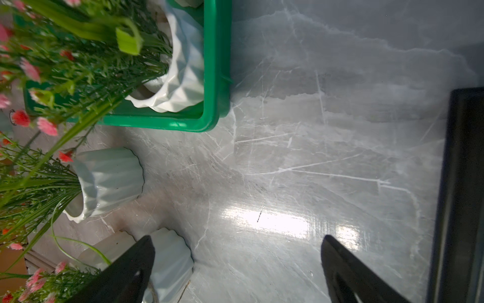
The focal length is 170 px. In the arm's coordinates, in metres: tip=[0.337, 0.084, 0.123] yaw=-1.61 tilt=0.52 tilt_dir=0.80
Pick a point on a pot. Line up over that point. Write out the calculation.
Pot: at (108, 169)
Where the gripper would land: (276, 184)
Gap right in the image ≈ -0.228 m
Gap up in the image ≈ 0.003 m
Image right, in the arm's axes = (cos(yaw), sin(yaw)) = (cos(-1.61), sin(-1.61)) = (-0.039, -0.999)
Image up, in the arm's axes = (-sin(yaw), cos(yaw)) = (0.999, -0.039)
Move = gap right * image right + gap up * image up = -0.228 * (-0.039, -0.999) + 0.003 * (0.999, -0.039) = (0.012, 0.228) m
New position = tip + move = (0.337, 0.084) + (0.012, 0.228) = (0.349, 0.312) m
Length of the move = sqrt(0.012^2 + 0.228^2) = 0.228 m
Lined up to begin with (within 0.02 m)? 0.228 >= 0.02, so no
